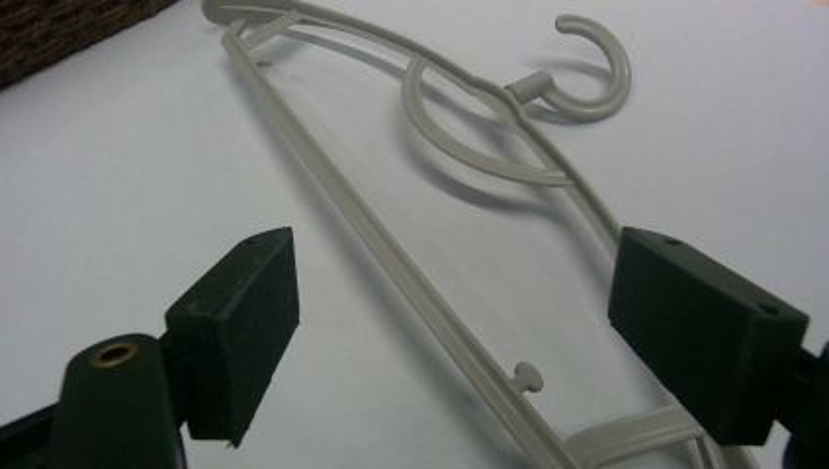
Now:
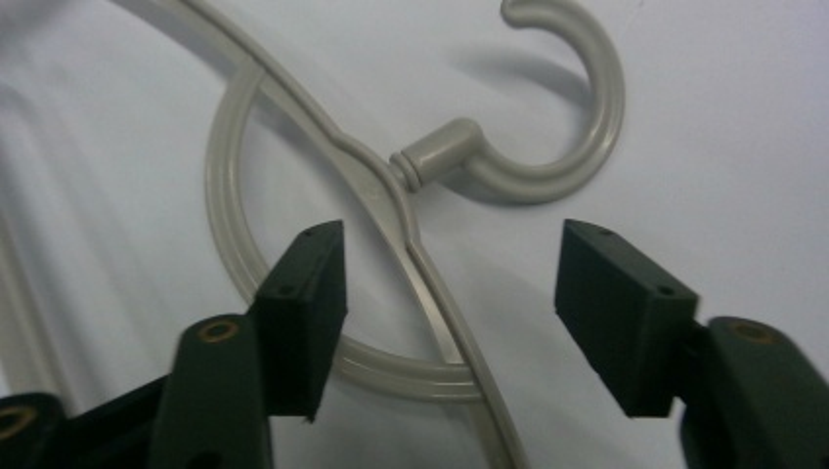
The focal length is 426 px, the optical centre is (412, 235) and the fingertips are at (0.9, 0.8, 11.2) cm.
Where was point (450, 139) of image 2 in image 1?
[537, 80]
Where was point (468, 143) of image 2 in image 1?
[546, 83]
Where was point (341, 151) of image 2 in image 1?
[474, 88]
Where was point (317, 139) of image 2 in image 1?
[460, 84]
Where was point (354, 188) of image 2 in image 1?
[481, 113]
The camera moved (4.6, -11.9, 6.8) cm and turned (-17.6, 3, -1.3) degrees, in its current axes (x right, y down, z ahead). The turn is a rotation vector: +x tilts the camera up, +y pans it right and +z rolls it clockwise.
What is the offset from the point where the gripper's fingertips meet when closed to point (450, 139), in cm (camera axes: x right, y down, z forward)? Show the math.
Same point in image 1: (537, 80)
Lens distortion: small
With the camera's turn undone = (537, 80) rotated by (17.6, -3, 1.3) degrees = (539, -85)
Shift in y = -85 - 139 = -224 px
Pixels from centre = -85 - 235 = -320 px
Depth = (focal length * move down - pixels from centre * move ahead) / shift = (426 * (-11.9) - (-320) * 6.8) / (-224) = (-5069.4 - (-2176)) / (-224) = -2893.4 / (-224) = 12.9 cm
Right of the camera = (x - centre x) * depth / focal length = (450 - 412) * 12.9 / 426 = 1.2 cm
Down from the camera = (y - centre y) * depth / focal length = (139 - 235) * 12.9 / 426 = -2.9 cm
From the fingertips = (right, down, depth) - fingertips = (1.2, -2.9, 12.9) - (0.9, 0.8, 11.2) = (0.3, -3.7, 1.7) cm
Between the fingers? no
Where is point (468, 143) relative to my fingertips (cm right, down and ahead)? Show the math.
Same point in image 1: (546, 83)
Lens distortion: small
With the camera's turn undone = (546, 83) rotated by (17.6, -3, 1.3) degrees = (549, -81)
Shift in y = -81 - 143 = -224 px
Pixels from centre = -81 - 235 = -316 px
Depth = (focal length * move down - pixels from centre * move ahead) / shift = (426 * (-11.9) - (-316) * 6.8) / (-224) = (-5069.4 - (-2148.8)) / (-224) = -2920.6 / (-224) = 13.0 cm
Right of the camera = (x - centre x) * depth / focal length = (468 - 412) * 13.0 / 426 = 1.7 cm
Down from the camera = (y - centre y) * depth / focal length = (143 - 235) * 13.0 / 426 = -2.8 cm
From the fingertips = (right, down, depth) - fingertips = (1.7, -2.8, 13.0) - (0.9, 0.8, 11.2) = (0.8, -3.6, 1.8) cm
Between the fingers? no
